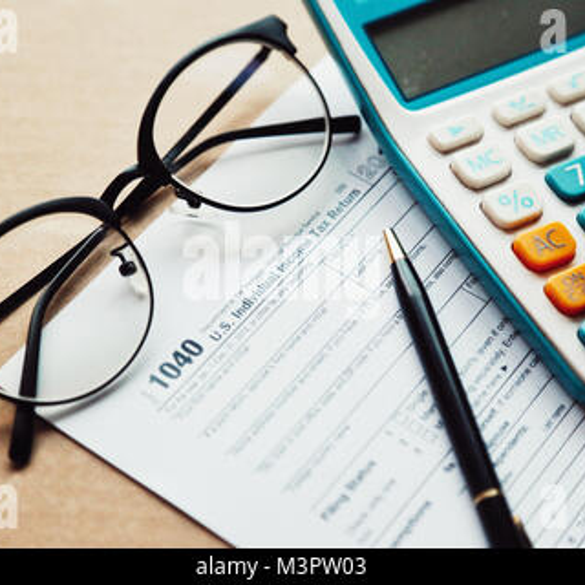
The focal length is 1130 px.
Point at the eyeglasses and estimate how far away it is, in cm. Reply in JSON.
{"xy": [99, 233], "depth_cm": 31.2}
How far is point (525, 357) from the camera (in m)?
0.296
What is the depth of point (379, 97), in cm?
31.2
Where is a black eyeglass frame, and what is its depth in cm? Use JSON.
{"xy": [110, 214], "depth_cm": 30.4}
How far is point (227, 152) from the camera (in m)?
0.334
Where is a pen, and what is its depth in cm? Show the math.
Location: (454, 403)
Endpoints: (384, 231), (509, 545)
Apparent size = sqrt((509 - 384)^2 + (545 - 231)^2) = 338 px
Physical size ≈ 8.5 cm
Distance = focal length * physical size / apparent size = 1130 * 8.5 / 338 = 28.4 cm
